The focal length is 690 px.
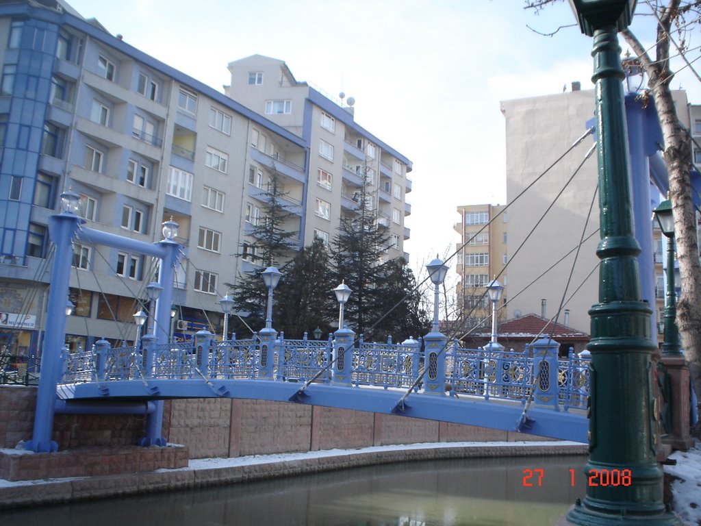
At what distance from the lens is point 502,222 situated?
4806 cm

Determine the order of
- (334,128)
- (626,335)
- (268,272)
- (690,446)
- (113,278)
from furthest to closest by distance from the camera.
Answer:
1. (334,128)
2. (113,278)
3. (268,272)
4. (690,446)
5. (626,335)

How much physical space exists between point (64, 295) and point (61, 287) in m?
0.19

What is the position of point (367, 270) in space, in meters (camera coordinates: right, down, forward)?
(0.70, 0.33, 28.55)

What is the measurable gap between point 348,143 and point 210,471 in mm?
26672

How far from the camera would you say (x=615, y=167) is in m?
3.51

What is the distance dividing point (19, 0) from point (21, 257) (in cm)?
900

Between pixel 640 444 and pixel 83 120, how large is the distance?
2446 cm

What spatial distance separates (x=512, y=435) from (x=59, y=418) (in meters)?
22.5

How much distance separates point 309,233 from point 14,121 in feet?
51.7

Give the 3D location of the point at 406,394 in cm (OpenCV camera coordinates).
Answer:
(74, 174, 909)

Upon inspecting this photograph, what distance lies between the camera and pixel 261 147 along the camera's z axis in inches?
1308

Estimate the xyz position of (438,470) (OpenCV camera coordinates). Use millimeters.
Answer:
(3022, 7138, 23547)

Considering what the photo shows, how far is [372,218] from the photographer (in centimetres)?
2994

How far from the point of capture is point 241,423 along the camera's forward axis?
747 inches

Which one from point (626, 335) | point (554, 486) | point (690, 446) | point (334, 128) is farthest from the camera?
point (334, 128)

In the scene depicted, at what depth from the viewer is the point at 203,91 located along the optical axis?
2939 centimetres

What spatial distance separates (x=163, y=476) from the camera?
49.1 ft

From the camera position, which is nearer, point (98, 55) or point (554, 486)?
point (554, 486)

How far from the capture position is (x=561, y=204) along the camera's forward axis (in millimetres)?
33594

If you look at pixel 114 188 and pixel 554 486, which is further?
pixel 114 188

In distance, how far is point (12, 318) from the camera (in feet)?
72.2

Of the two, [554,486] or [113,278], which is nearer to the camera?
[554,486]
